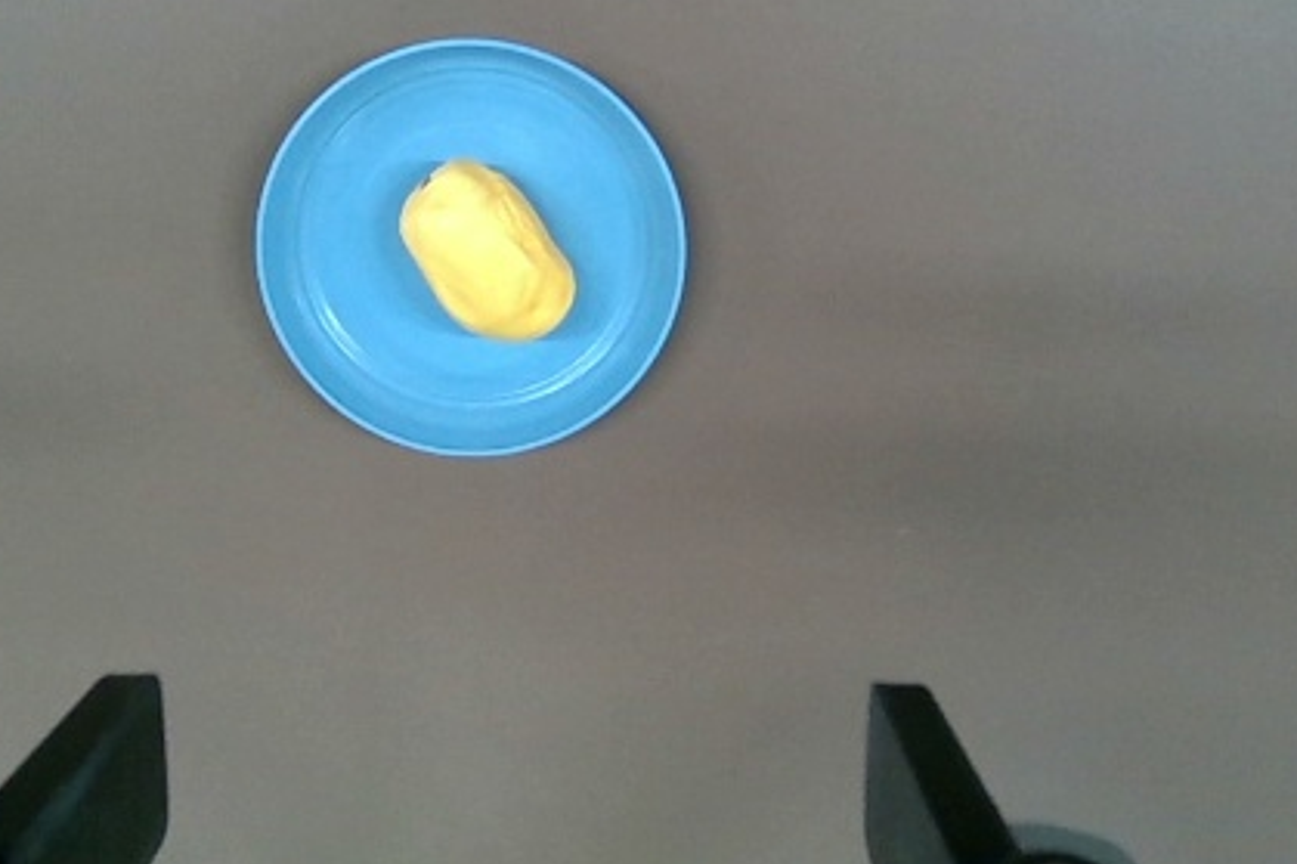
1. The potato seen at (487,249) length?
approximately 9 centimetres
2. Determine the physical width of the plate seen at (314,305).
approximately 20 centimetres
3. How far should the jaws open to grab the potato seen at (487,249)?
approximately 6 centimetres
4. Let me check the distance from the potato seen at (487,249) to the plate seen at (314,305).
approximately 10 centimetres
